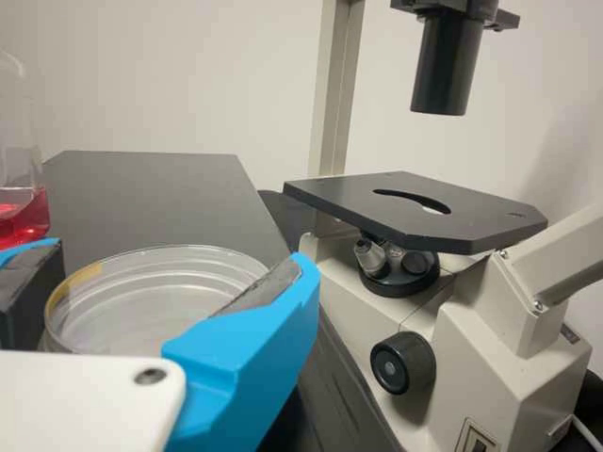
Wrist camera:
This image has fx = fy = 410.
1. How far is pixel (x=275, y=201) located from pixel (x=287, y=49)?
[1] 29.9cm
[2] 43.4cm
[1]
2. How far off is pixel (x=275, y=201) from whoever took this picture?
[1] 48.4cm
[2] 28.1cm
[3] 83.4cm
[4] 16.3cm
[3]
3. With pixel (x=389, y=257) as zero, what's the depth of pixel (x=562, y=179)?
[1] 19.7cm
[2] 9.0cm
[2]
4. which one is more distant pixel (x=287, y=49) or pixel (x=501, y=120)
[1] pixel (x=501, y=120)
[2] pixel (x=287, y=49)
[2]
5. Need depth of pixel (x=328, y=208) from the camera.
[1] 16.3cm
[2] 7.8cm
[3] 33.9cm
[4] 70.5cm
[3]
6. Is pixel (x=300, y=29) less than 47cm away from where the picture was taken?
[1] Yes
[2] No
[2]
